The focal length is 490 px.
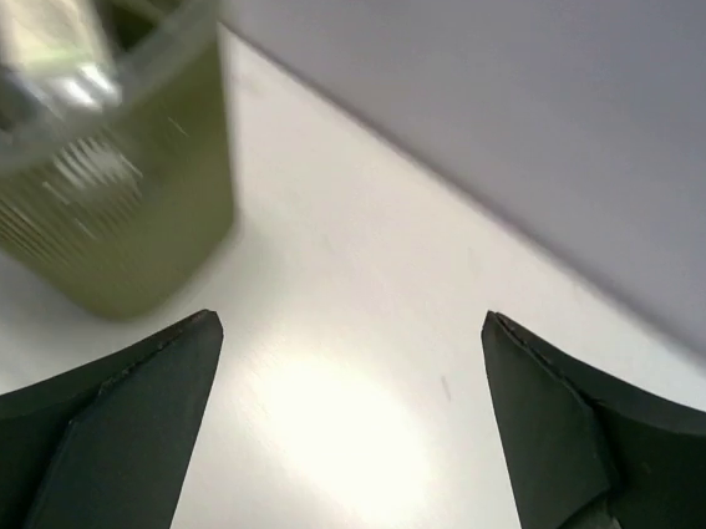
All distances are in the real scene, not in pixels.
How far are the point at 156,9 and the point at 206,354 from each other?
381 mm

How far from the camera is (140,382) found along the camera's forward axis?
0.101 meters

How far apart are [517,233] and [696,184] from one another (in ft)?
0.695

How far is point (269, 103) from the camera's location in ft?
2.124

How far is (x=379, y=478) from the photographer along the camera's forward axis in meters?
0.467

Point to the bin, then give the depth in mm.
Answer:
(122, 249), 386 mm

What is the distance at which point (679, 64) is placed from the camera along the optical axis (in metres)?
0.357

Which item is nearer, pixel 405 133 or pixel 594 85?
pixel 594 85

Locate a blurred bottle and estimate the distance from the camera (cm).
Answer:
[47, 31], 30.6 cm

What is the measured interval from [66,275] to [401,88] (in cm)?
40.1

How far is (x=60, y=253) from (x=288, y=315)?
0.234 m

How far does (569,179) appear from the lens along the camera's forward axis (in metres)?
0.504

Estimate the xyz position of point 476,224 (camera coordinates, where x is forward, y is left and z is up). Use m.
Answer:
(0.599, -0.153, 0.049)

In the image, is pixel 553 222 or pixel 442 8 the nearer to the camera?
pixel 442 8

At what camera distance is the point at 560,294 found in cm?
57.0

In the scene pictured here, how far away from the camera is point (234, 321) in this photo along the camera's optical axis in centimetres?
51.9

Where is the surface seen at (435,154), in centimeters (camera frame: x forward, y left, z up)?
(61.6, -10.4, 13.9)

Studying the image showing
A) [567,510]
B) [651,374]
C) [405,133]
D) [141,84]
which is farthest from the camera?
[405,133]

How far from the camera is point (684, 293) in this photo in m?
0.511
